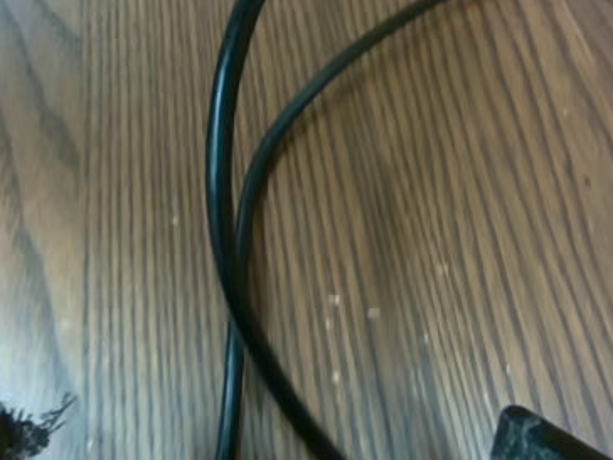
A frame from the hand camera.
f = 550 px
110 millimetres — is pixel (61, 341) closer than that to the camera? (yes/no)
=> no
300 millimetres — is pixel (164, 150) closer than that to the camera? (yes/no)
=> yes
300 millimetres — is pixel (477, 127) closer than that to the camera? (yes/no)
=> yes
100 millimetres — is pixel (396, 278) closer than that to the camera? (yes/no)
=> no
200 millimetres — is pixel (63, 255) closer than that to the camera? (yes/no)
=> yes
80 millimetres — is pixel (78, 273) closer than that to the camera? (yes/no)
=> no
